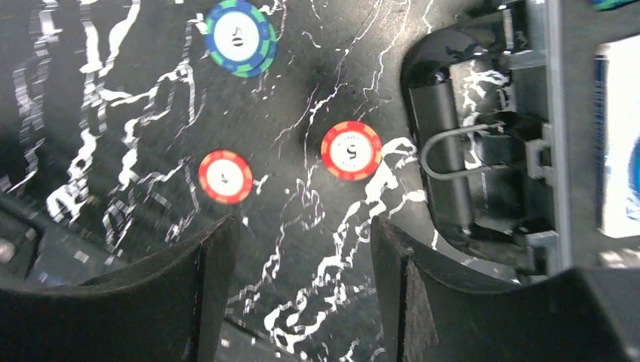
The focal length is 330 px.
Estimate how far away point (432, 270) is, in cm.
8.3
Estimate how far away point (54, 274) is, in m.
0.30
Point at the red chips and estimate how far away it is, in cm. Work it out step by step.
Pixel: (352, 150)
Edges: (321, 150), (380, 150)
Size in the image = 380 − 321 = 59 px
Real size ≈ 3.9 cm
Distance = focal length × real size / size in the image = 330 × 3.9 / 59 = 21.8 cm
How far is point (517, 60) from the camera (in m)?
0.14
